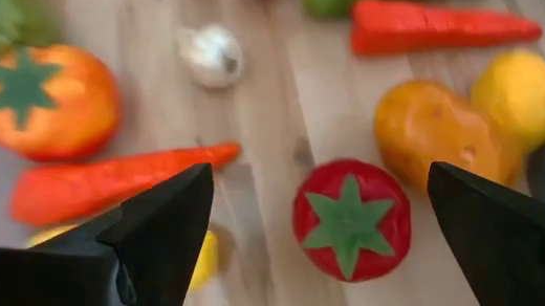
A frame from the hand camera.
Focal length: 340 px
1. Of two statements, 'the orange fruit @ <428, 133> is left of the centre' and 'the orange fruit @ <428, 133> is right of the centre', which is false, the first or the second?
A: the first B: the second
A
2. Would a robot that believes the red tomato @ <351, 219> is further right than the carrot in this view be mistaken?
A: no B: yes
A
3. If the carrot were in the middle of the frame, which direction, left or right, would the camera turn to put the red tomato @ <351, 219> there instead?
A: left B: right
B
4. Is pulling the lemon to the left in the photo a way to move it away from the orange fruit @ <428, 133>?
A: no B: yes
A
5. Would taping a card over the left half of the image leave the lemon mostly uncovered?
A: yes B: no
A
